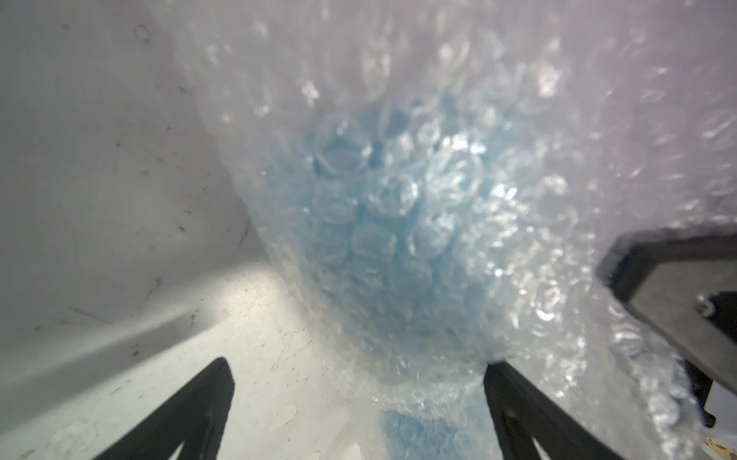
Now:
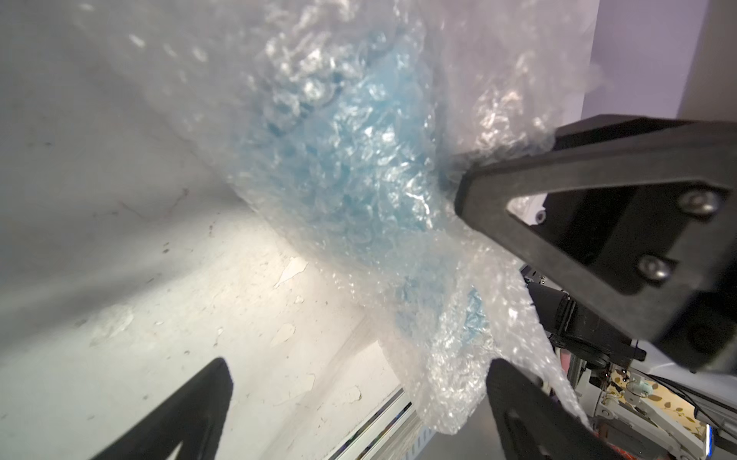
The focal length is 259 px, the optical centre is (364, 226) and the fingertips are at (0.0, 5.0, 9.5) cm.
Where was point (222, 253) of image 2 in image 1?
[208, 343]
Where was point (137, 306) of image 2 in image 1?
[101, 422]
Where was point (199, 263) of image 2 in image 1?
[178, 360]
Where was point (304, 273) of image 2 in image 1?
[310, 347]
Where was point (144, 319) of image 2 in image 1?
[110, 434]
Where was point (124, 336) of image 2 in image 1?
[85, 458]
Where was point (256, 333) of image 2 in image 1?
[251, 422]
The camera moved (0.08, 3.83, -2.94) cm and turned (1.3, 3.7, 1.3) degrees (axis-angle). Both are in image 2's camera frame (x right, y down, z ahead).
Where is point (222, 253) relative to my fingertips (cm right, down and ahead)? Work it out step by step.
In image 1: (208, 343)
Lens distortion: small
Without the rotation = (208, 343) rotated by (-1.3, -3.7, -1.3) degrees = (185, 359)
Shift in y = 359 - 253 = 106 px
Pixels from centre = 359 - 226 = 133 px
Depth = (focal length * move down - pixels from centre * move ahead) / shift = (259 * 3.83 - 133 * (-2.94)) / 106 = (991.97 - (-391.02)) / 106 = 1382.99 / 106 = 13.0 cm
Right of the camera = (x - centre x) * depth / focal length = (222 - 364) * 13.0 / 259 = -7.1 cm
Down from the camera = (y - centre y) * depth / focal length = (253 - 226) * 13.0 / 259 = 1.4 cm
From the fingertips = (right, down, depth) - fingertips = (-7.1, 1.4, 13.0) - (0.0, 5.0, 9.5) = (-7.1, -3.6, 3.5) cm
Would the fingertips close on that exact spot? no
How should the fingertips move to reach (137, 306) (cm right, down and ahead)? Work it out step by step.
In image 1: (101, 422)
Lens distortion: small
Without the rotation = (101, 422) rotated by (-1.3, -3.7, -1.3) degrees = (64, 453)
Shift in y = 453 - 306 = 147 px
Pixels from centre = 453 - 226 = 227 px
Depth = (focal length * move down - pixels from centre * move ahead) / shift = (259 * 3.83 - 227 * (-2.94)) / 147 = (991.97 - (-667.38)) / 147 = 1659.35 / 147 = 11.3 cm
Right of the camera ~ -9.9 cm
Down from the camera ~ 3.3 cm
From the fingertips = (right, down, depth) - fingertips = (-9.9, 3.3, 11.3) - (0.0, 5.0, 9.5) = (-9.9, -1.7, 1.8) cm
Would the fingertips close on that exact spot? no
